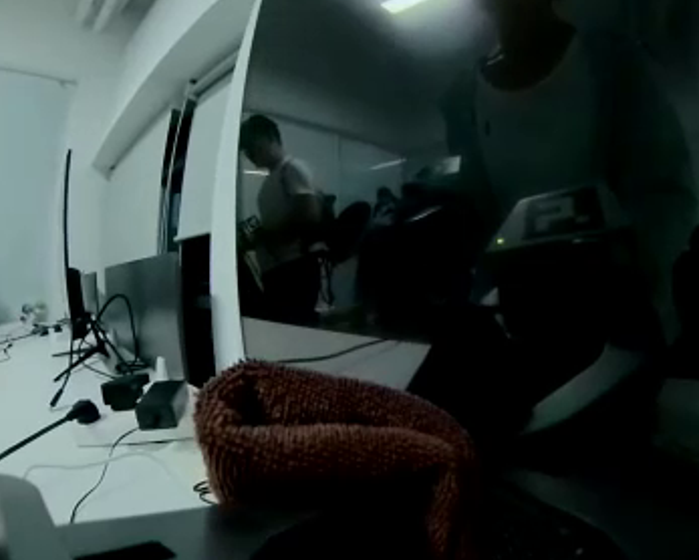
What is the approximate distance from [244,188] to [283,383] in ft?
0.38

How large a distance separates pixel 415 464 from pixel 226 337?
1.830 ft

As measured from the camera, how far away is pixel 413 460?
7.4 cm

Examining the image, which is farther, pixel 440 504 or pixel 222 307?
pixel 222 307

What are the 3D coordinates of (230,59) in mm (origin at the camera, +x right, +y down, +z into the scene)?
(-467, -772, 1008)

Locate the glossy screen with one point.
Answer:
[661,156]

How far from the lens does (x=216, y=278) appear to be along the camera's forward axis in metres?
0.59

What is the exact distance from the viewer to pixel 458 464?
7.4 cm

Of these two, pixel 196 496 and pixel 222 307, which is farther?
pixel 222 307

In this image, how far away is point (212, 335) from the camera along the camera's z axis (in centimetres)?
60.2

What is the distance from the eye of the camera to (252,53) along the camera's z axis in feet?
0.55

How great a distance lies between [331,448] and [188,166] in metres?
1.37

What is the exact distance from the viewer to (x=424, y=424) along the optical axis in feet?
0.27

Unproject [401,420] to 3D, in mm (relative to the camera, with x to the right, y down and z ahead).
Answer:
(14, 41, 84)

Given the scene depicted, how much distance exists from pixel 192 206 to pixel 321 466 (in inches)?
49.43

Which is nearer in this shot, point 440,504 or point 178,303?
point 440,504

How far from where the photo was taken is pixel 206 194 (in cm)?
107.3

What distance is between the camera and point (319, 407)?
0.284 ft

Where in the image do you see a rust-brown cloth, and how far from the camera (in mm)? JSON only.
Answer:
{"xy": [329, 438], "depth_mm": 77}
